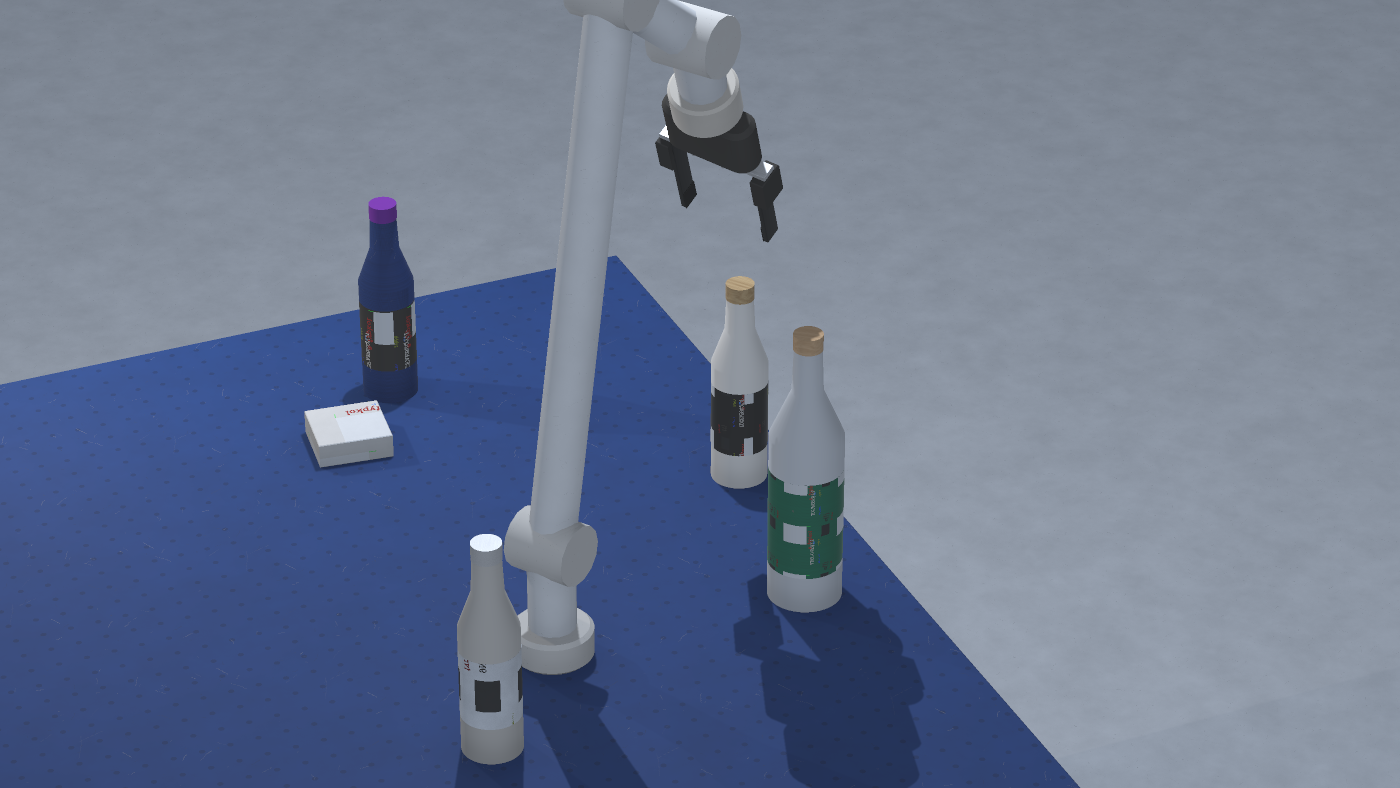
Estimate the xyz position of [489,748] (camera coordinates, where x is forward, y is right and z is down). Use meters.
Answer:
(3.787, -0.199, 0.335)

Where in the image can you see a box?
(348,433)

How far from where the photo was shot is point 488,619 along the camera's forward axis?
3.72 meters

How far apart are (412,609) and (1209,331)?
229.8 cm

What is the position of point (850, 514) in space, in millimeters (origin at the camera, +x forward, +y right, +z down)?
(5598, 210, 169)

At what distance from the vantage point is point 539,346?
447.5cm

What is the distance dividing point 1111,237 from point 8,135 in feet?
5.97

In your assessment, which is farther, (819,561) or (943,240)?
(943,240)

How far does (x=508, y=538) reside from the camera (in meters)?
3.88

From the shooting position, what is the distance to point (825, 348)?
599.5 cm

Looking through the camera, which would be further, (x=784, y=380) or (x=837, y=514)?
(x=784, y=380)

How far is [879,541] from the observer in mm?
5539

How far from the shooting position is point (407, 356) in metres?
4.35

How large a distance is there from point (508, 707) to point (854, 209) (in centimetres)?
270.3

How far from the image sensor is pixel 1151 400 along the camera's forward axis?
5.87 m

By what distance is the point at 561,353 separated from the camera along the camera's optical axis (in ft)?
12.46

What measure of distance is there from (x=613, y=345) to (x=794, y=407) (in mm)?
591

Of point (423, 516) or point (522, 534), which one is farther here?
point (423, 516)
